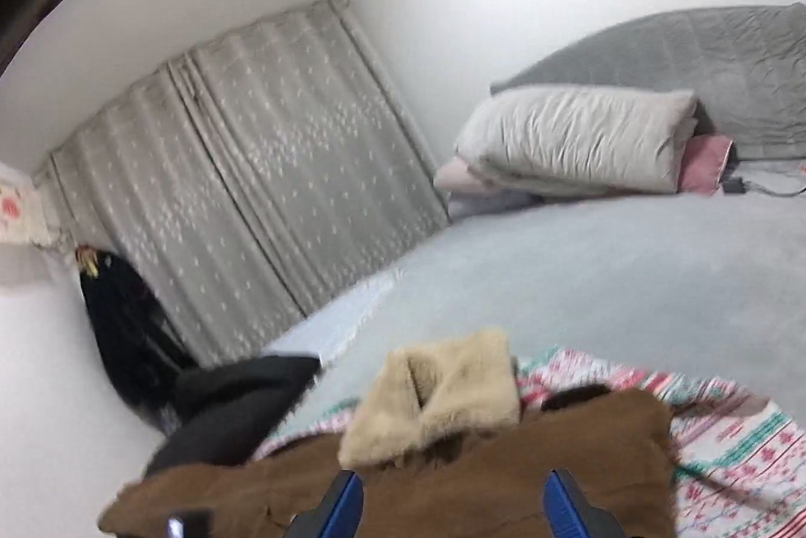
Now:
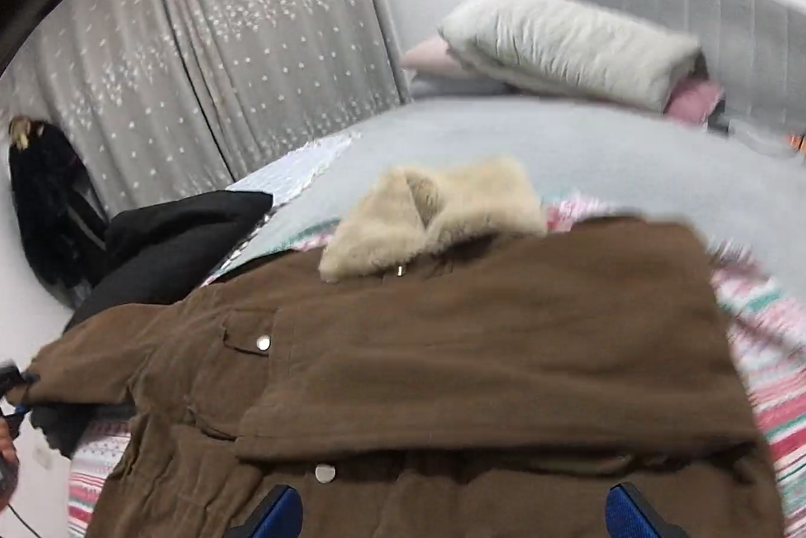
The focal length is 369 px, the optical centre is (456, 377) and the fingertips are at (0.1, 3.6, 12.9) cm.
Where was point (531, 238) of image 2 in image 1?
[500, 432]
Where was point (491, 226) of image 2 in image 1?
[460, 426]
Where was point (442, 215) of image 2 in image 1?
[427, 409]
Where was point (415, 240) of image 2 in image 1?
[406, 435]
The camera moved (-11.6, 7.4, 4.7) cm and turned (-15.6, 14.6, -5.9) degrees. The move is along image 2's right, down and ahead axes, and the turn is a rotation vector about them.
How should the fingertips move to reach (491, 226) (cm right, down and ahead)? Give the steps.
Same point in image 1: (460, 426)
Lens distortion: small
Without the rotation = (460, 426) rotated by (15.6, -14.6, 5.9) degrees = (364, 320)
Parallax in x = 364 - 491 = -127 px
Pixels from centre = 364 - 456 = -92 px
Depth = (focal length * move right - pixels from centre * move ahead) / parallax = (369 * (-11.6) - (-92) * 4.7) / (-127) = (-4280.4 - (-432.4)) / (-127) = -3848 / (-127) = 30.3 cm
Right of the camera ≈ 3.1 cm
Down from the camera ≈ -13.2 cm
Offset = (right, down, depth) - fingertips = (3.1, -13.2, 30.3) - (0.1, 3.6, 12.9) = (3.0, -16.8, 17.4) cm
Is that point where the fingertips would close? no
